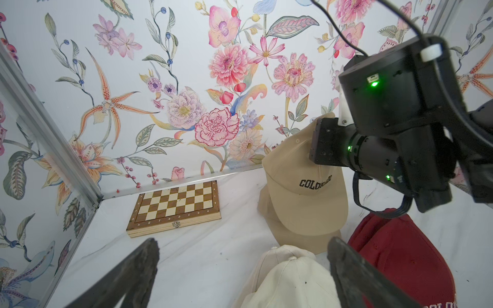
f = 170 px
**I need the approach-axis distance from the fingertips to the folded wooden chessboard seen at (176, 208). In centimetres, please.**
29.7 cm

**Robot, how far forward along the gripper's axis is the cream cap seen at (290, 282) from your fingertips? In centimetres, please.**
8.2 cm

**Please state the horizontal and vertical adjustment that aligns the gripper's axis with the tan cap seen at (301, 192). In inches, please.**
Right by 4.5 in and down by 5.5 in

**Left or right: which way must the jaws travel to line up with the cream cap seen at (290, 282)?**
Right

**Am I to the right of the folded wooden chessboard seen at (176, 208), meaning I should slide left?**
Yes

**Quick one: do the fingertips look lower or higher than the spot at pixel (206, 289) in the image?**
Higher

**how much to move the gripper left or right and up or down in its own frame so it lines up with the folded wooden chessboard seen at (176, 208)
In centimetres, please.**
Left by 18.9 cm and down by 26.4 cm

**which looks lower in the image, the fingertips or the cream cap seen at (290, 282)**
The cream cap seen at (290, 282)

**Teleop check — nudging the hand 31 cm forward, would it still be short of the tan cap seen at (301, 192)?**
No

